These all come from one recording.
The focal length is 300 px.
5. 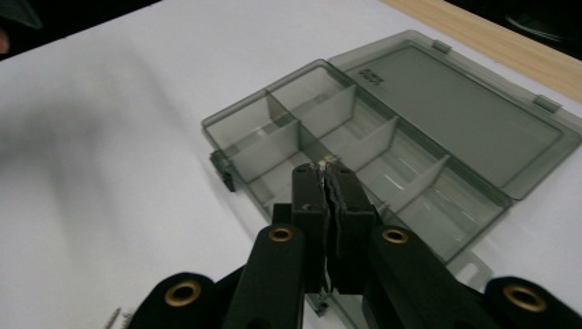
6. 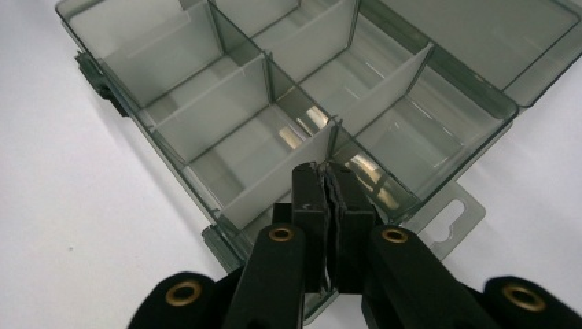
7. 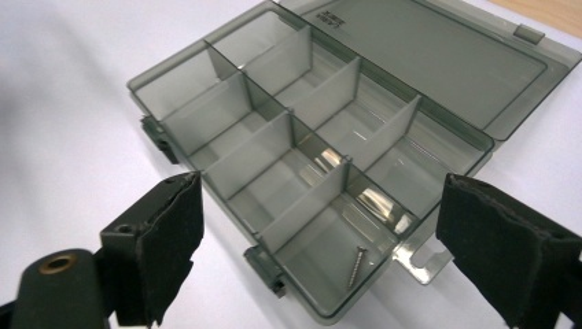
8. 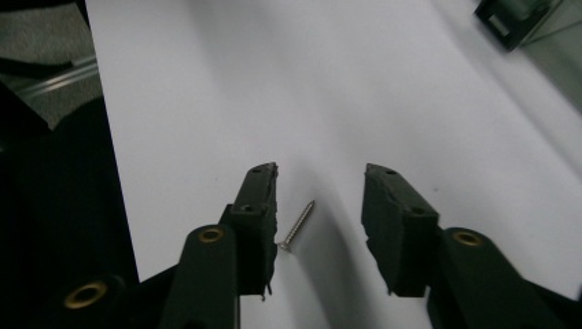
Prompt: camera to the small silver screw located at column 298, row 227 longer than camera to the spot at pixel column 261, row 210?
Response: yes

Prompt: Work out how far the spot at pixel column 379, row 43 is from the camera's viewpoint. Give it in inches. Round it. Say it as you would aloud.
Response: six inches

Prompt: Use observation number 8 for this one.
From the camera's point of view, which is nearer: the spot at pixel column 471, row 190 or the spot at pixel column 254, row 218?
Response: the spot at pixel column 254, row 218

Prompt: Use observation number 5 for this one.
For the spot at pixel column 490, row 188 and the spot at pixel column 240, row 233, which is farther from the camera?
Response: the spot at pixel column 240, row 233

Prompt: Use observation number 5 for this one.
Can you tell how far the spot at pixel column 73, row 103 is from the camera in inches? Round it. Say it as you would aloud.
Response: thirteen inches

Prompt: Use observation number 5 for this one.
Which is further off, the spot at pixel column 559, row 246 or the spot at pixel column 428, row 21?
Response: the spot at pixel column 428, row 21

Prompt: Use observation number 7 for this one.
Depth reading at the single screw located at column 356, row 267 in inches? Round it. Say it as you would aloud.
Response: seven inches

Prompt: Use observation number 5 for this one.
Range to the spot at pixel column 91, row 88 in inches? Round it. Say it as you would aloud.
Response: fourteen inches

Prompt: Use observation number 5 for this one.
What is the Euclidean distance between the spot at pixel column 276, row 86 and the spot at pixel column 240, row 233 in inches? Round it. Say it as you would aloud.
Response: five inches

